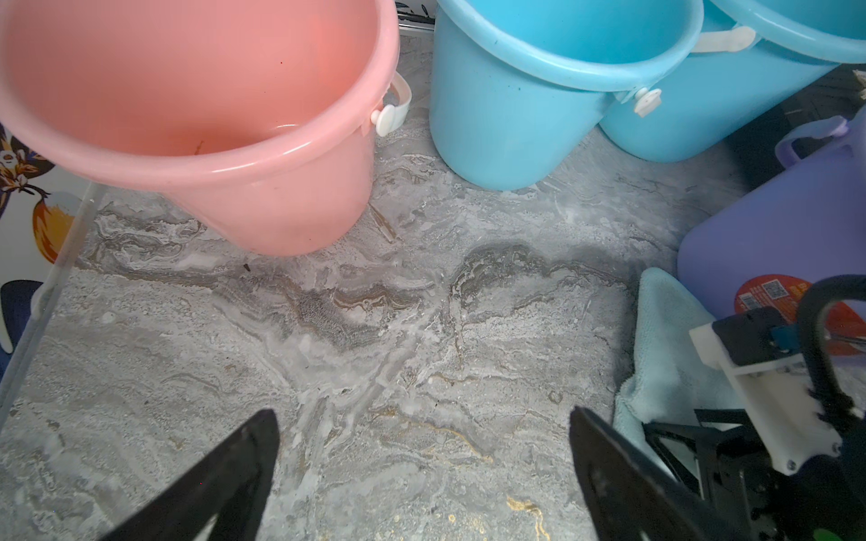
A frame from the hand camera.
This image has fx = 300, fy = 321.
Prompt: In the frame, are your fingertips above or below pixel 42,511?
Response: In the frame, the fingertips are above pixel 42,511.

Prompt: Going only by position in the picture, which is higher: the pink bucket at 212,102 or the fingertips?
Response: In the picture, the pink bucket at 212,102 appears higher than the fingertips.

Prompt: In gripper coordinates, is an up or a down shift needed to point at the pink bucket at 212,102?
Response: Move the gripper up.

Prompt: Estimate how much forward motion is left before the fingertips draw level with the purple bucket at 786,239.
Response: 154mm more.

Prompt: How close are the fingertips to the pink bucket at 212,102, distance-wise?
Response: Roughly 329mm.

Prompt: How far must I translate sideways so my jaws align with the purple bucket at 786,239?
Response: 280mm right, more or less.

